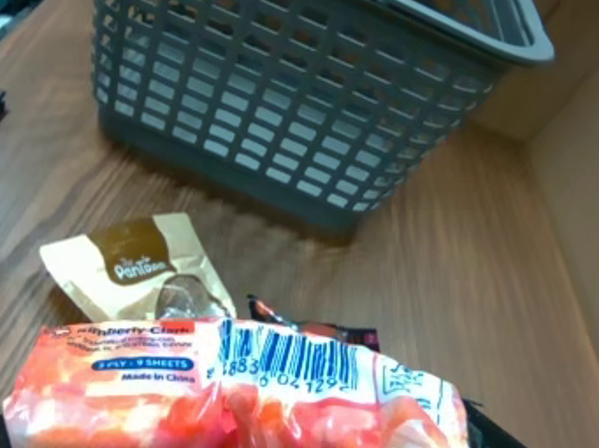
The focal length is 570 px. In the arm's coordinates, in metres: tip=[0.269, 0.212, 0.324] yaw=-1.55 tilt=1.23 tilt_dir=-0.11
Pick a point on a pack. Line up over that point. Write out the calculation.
Pack: pixel (216, 422)
Spot straight below the gripper: (244, 409)
Gap right in the picture ≈ -0.009 m
Gap up in the picture ≈ -0.009 m
Picture right, in the arm's axes = (cos(yaw), sin(yaw)) = (cos(-1.55), sin(-1.55)) = (0.021, -1.000)
Picture up, in the arm's axes = (-sin(yaw), cos(yaw)) = (1.000, 0.021)
Move = gap right × picture right + gap up × picture up = -0.009 × (0.021, -1.000) + (-0.009) × (1.000, 0.021) = (-0.009, 0.009) m
Target = tip + move = (0.269, 0.212) + (-0.009, 0.009) = (0.260, 0.221) m
Distance to move = √((-0.009)² + 0.009²) = 0.013 m
Lined up already (within 0.02 m)? 0.013 < 0.02, so yes
